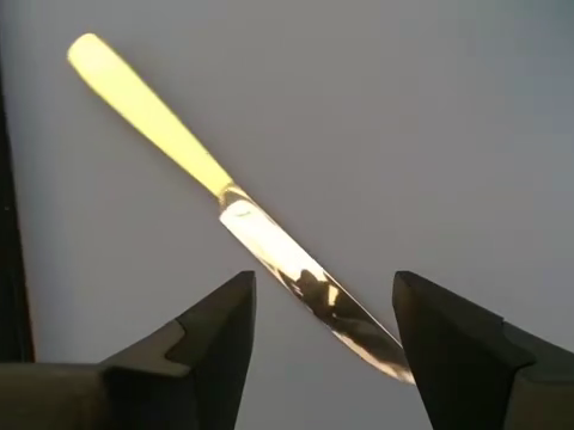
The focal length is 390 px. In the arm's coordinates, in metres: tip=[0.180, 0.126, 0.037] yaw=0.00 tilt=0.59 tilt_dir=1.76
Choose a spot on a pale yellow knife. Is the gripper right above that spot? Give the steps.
Pale yellow knife: at (220, 185)
Where the gripper would land: (329, 294)
Offset right in the picture ≈ -0.046 m
Offset up in the picture ≈ 0.048 m
Picture right, in the arm's axes = (cos(yaw), sin(yaw)) = (cos(0.00), sin(0.00)) = (1.000, 0.000)
Picture up, in the arm's axes = (-sin(yaw), cos(yaw)) = (0.000, 1.000)
Move = offset right * picture right + offset up * picture up = -0.046 * (1.000, 0.000) + 0.048 * (0.000, 1.000) = (-0.046, 0.048) m
Target = tip + move = (0.180, 0.126) + (-0.046, 0.048) = (0.134, 0.174) m
Distance to move = sqrt((-0.046)^2 + 0.048^2) = 0.066 m
Lined up (within 0.02 m)? 0.066 >= 0.02, so no
